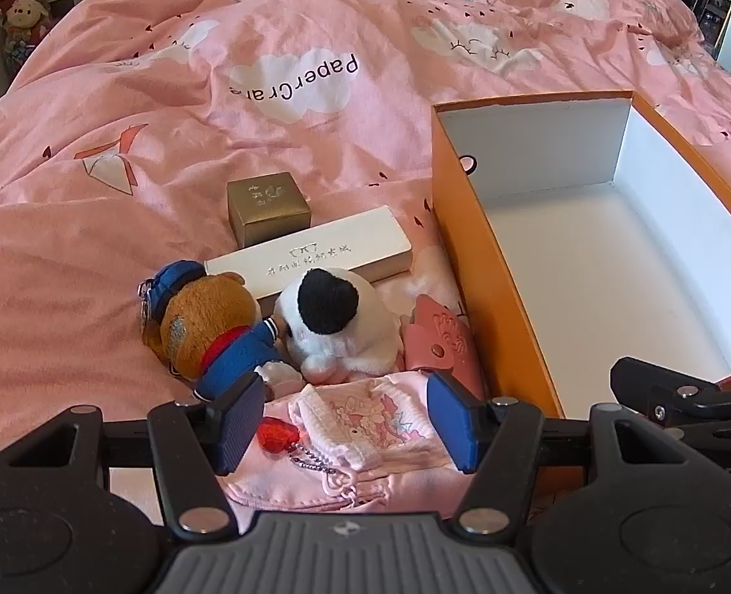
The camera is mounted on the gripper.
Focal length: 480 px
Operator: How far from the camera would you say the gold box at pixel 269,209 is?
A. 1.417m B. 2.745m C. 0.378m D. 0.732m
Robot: C. 0.378m
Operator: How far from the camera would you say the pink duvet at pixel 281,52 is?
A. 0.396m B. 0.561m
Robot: B. 0.561m
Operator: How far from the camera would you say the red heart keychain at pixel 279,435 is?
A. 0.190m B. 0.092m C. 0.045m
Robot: A. 0.190m
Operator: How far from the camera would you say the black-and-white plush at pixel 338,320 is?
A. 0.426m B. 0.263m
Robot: B. 0.263m
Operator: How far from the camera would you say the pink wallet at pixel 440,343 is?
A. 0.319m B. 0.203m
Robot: A. 0.319m
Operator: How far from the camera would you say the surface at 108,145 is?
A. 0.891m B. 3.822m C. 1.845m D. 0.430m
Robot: D. 0.430m
